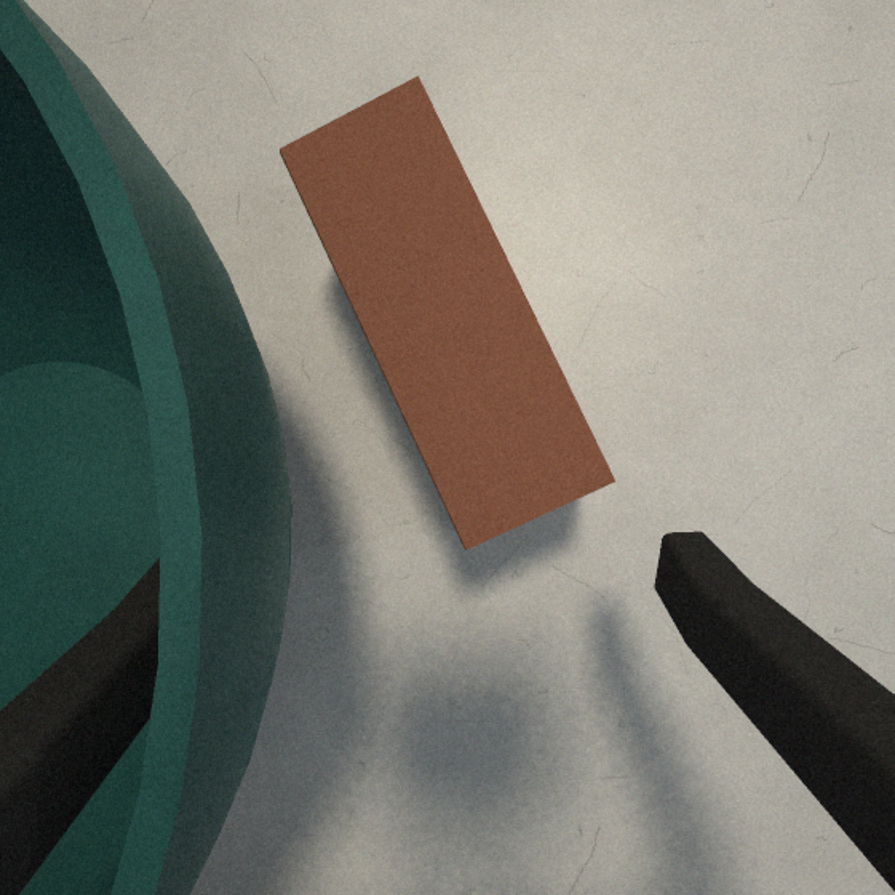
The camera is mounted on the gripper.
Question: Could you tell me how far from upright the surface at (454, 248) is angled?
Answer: 90°.

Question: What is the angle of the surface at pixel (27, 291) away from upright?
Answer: 43°.

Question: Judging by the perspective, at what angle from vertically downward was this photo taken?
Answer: 5°.

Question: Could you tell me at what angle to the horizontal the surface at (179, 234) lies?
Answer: 88°.

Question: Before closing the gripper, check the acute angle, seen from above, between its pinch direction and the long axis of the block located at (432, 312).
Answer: 67°.

